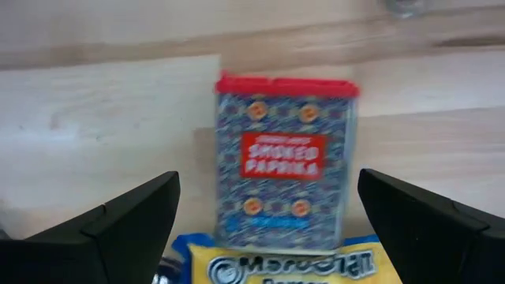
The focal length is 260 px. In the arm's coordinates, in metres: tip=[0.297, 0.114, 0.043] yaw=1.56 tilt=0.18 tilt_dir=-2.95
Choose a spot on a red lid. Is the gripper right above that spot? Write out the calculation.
Red lid: pixel (245, 85)
Spot straight below the gripper: (275, 181)
Offset right in the picture ≈ -0.013 m
Offset up in the picture ≈ 0.041 m
Picture right, in the arm's axes = (cos(yaw), sin(yaw)) = (cos(1.56), sin(1.56)) = (0.011, 1.000)
Picture up, in the arm's axes = (-sin(yaw), cos(yaw)) = (-1.000, 0.011)
Move = offset right · picture right + offset up · picture up = -0.013 · (0.011, 1.000) + 0.041 · (-1.000, 0.011) = (-0.041, -0.013) m
Target = tip + move = (0.297, 0.114) + (-0.041, -0.013) = (0.256, 0.101) m
Length of the move = √((-0.041)² + (-0.013)²) = 0.043 m
Lined up (within 0.02 m)? 0.043 ≥ 0.02, so no
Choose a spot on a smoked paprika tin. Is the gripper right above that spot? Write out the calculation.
Smoked paprika tin: pixel (286, 121)
Spot straight below the gripper: (275, 181)
Offset right in the picture ≈ 0.005 m
Offset up in the picture ≈ 0.026 m
Picture right, in the arm's axes = (cos(yaw), sin(yaw)) = (cos(1.56), sin(1.56)) = (0.011, 1.000)
Picture up, in the arm's axes = (-sin(yaw), cos(yaw)) = (-1.000, 0.011)
Move = offset right · picture right + offset up · picture up = 0.005 · (0.011, 1.000) + 0.026 · (-1.000, 0.011) = (-0.026, 0.005) m
Target = tip + move = (0.297, 0.114) + (-0.026, 0.005) = (0.271, 0.119) m
Length of the move = √((-0.026)² + 0.005²) = 0.026 m
Lined up (within 0.02 m)? 0.026 ≥ 0.02, so no
